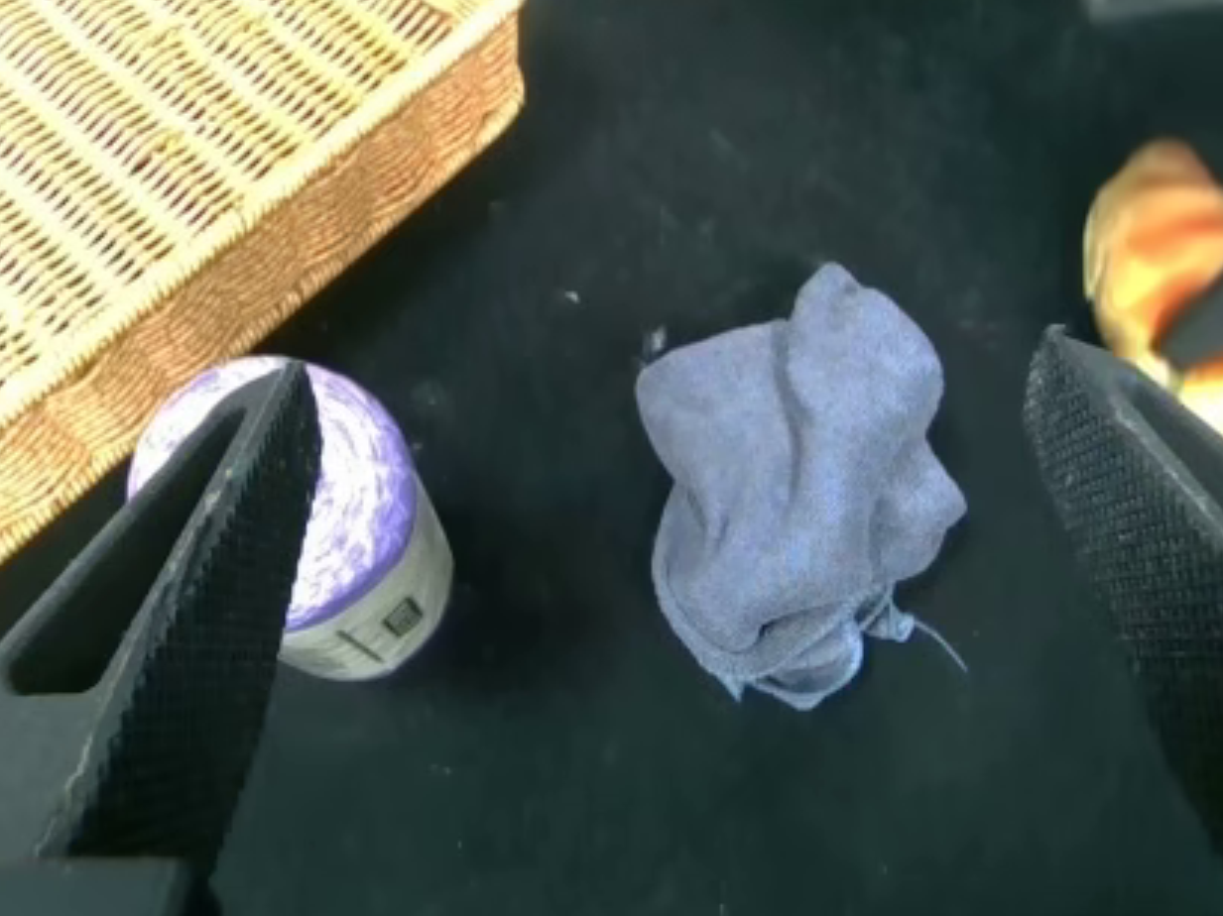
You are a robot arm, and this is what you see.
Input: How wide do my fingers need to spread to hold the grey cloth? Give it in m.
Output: 0.093
